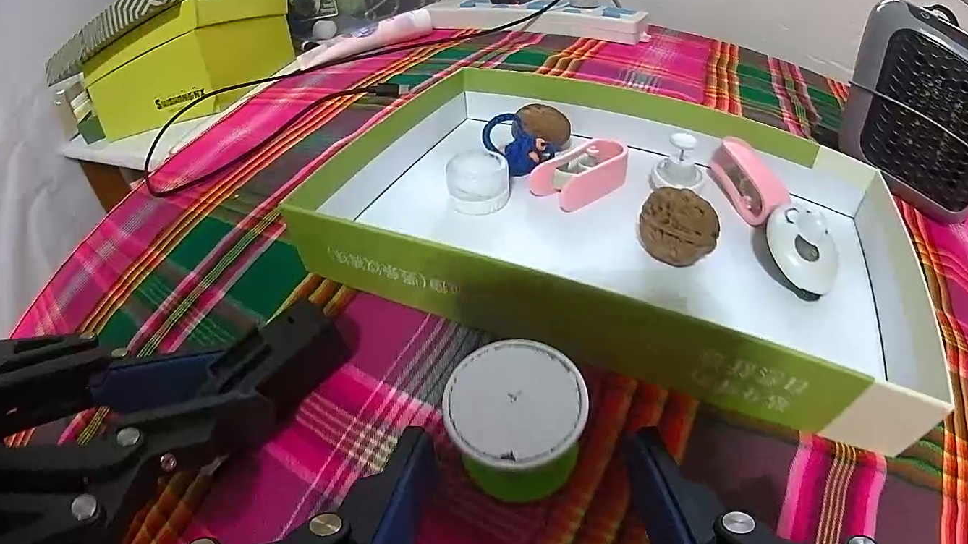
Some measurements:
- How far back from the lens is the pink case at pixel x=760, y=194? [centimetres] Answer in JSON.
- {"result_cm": 17.2}
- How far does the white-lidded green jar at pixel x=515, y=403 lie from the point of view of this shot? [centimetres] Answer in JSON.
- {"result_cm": 10.1}
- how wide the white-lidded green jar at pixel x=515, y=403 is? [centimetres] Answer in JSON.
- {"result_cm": 3.2}
